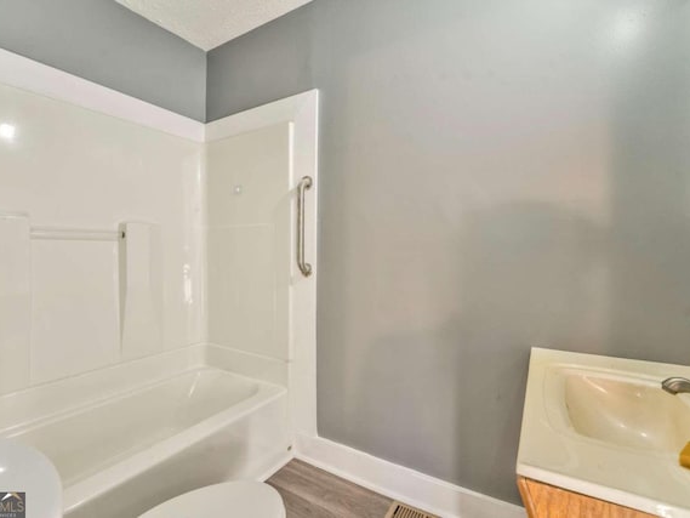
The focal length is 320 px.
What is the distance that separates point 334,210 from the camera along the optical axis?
1705mm

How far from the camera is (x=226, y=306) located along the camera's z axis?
2.07m

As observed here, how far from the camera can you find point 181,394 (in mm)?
1923

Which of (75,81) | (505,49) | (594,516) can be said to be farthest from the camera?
(75,81)

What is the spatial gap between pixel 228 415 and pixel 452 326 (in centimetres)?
112

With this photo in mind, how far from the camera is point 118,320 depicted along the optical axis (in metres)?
1.75

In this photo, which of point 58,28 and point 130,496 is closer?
point 130,496

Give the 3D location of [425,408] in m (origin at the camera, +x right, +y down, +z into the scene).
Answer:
(0.36, 0.68, 1.47)

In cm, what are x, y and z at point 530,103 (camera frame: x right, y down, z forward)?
(72, -60, 127)

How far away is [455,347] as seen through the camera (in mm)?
1403

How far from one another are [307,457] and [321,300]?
2.88 feet

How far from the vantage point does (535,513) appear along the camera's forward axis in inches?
20.0

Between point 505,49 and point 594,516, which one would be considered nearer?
point 594,516

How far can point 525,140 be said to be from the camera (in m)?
1.27

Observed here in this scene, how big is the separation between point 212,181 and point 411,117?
138 centimetres

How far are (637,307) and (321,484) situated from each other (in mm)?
1547

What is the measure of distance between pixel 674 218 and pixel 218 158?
224 centimetres

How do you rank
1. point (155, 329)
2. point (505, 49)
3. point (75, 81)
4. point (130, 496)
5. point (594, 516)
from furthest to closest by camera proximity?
point (155, 329) → point (75, 81) → point (505, 49) → point (130, 496) → point (594, 516)

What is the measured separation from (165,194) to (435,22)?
5.74ft

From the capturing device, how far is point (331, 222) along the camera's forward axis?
5.62 ft

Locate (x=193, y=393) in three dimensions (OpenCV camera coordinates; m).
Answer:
(-0.94, 0.83, 1.95)

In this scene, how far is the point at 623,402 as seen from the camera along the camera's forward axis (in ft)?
3.25

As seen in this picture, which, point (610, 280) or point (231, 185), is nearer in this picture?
point (610, 280)
